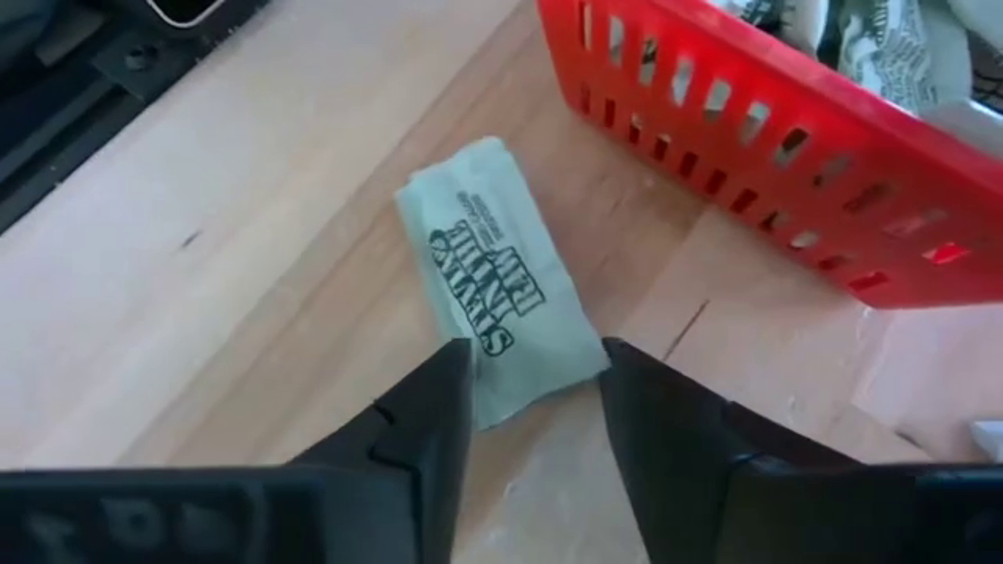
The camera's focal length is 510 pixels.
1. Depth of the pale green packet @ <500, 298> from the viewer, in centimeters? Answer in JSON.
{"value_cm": 11.3}
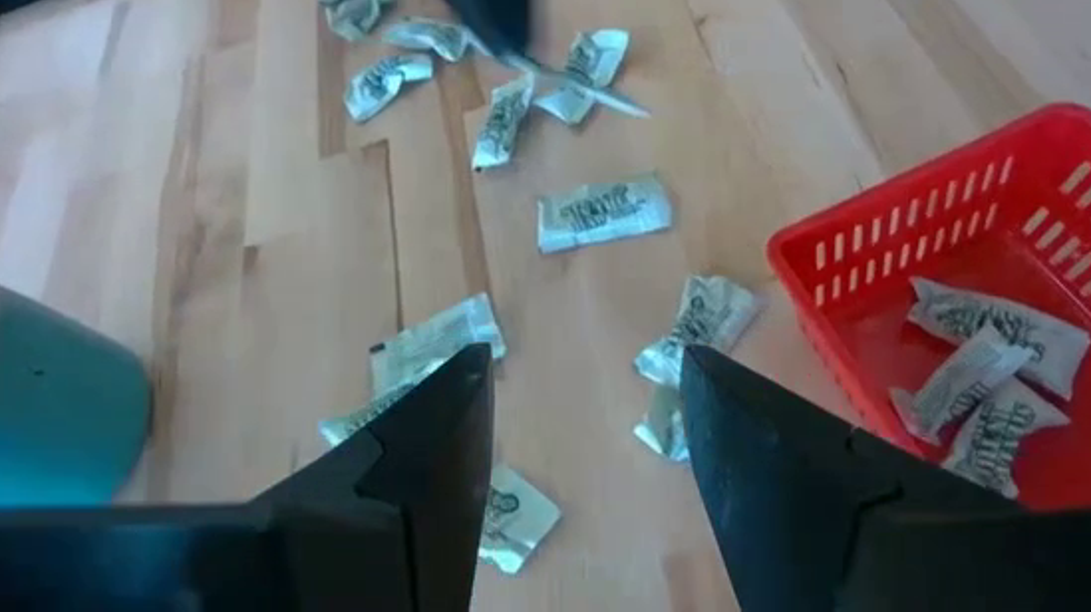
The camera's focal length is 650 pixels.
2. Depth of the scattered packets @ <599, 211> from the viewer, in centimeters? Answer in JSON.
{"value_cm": 29.4}
